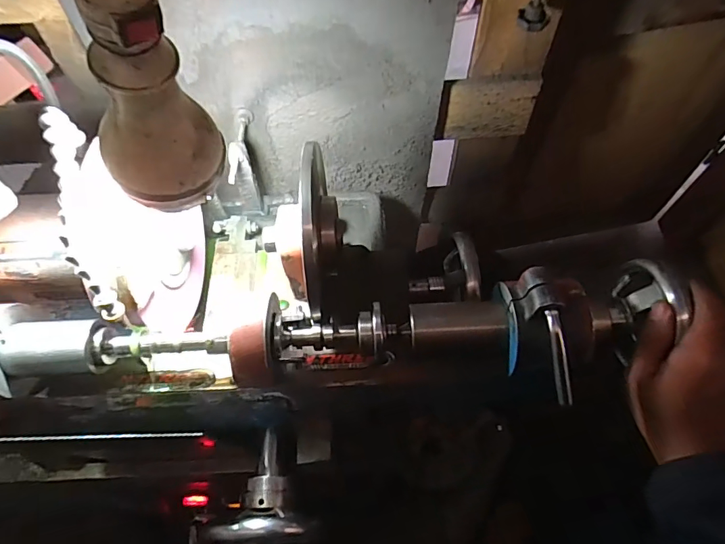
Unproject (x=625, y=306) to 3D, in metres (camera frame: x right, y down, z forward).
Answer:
(0.221, 0.029, 0.389)

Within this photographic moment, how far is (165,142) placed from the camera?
0.28 meters

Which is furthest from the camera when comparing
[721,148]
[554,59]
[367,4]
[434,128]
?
[721,148]

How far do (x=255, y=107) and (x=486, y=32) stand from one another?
1.059 ft

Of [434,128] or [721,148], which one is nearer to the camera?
[434,128]

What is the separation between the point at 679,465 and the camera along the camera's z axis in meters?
0.35

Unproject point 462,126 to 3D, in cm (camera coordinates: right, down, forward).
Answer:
(15.5, -22.4, 71.5)

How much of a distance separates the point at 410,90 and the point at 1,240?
495 mm

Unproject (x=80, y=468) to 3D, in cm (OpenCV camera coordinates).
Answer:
(-32.7, 22.8, 53.5)

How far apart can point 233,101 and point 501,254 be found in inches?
25.67

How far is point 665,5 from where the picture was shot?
0.70 metres

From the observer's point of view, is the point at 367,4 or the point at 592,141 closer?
the point at 367,4

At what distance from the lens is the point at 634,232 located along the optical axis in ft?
4.14

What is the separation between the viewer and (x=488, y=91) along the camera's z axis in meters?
0.66

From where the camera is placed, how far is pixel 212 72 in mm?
599

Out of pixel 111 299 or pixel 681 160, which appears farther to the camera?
pixel 681 160

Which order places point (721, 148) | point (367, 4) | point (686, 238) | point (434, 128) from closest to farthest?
point (367, 4)
point (434, 128)
point (721, 148)
point (686, 238)

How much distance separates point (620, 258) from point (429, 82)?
3.083 ft

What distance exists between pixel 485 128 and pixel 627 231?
0.77m

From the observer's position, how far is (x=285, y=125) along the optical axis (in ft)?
2.21

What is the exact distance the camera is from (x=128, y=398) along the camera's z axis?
432mm

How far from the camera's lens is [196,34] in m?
0.56

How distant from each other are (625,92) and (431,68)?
572 mm
